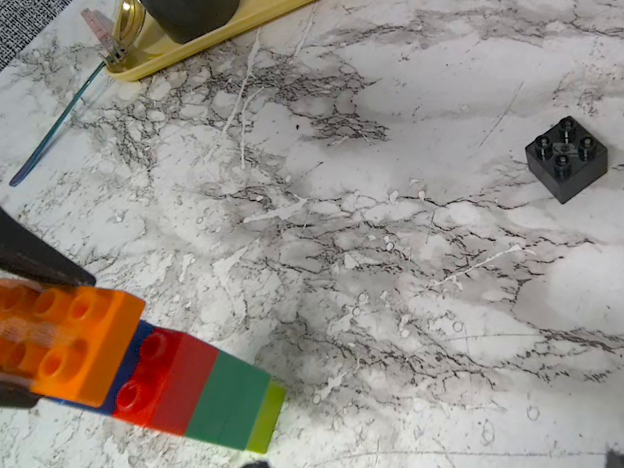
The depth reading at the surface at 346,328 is 0.275 metres.
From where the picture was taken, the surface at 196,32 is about 0.491 metres away.
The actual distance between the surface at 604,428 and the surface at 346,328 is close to 0.141 metres.
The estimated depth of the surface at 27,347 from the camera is 0.177 metres.
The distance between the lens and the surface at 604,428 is 0.185 metres.
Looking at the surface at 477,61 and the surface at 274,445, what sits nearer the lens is the surface at 274,445.
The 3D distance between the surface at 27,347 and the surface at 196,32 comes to 0.378 metres.
